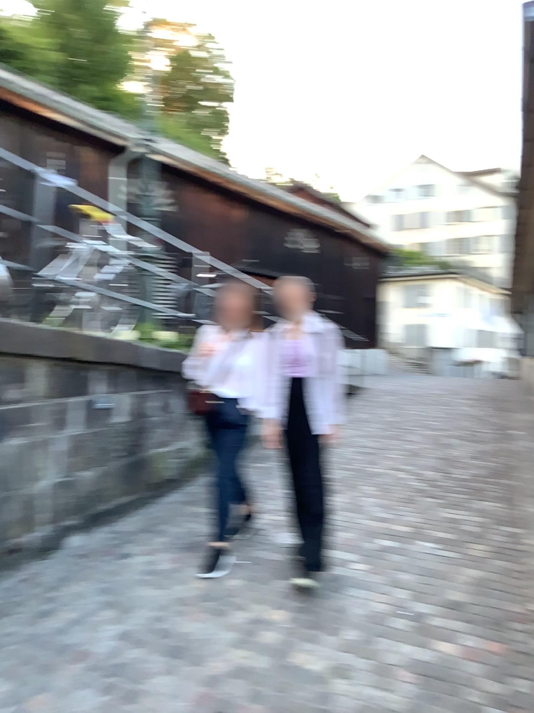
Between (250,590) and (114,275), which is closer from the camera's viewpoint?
(250,590)

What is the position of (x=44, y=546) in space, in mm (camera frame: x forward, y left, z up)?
(3545, 1327, -1181)

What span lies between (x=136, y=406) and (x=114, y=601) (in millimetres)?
1705

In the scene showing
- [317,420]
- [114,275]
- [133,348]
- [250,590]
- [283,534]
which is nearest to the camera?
[250,590]

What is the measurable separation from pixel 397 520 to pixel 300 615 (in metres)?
1.54

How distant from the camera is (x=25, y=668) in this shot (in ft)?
8.02

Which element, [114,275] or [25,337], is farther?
[114,275]

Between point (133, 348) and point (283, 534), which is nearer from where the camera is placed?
point (283, 534)

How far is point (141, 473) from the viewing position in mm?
4570

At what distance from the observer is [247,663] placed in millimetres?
2514

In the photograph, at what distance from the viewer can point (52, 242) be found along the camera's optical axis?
12.6ft

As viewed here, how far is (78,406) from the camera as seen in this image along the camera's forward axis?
150 inches

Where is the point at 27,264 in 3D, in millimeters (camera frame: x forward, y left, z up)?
(3611, 1454, 513)

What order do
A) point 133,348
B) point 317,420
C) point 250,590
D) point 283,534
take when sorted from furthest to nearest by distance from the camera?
point 133,348 > point 283,534 > point 317,420 > point 250,590

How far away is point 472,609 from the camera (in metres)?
2.98

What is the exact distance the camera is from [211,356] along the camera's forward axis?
3.63 m

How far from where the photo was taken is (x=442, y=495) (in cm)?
475

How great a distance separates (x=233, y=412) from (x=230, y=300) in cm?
68

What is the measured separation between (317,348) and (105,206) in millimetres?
2039

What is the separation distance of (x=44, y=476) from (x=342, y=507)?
220cm

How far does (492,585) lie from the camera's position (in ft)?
10.7

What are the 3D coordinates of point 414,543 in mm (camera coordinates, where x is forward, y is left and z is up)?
(3824, -961, -1256)

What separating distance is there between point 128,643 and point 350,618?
3.46 feet
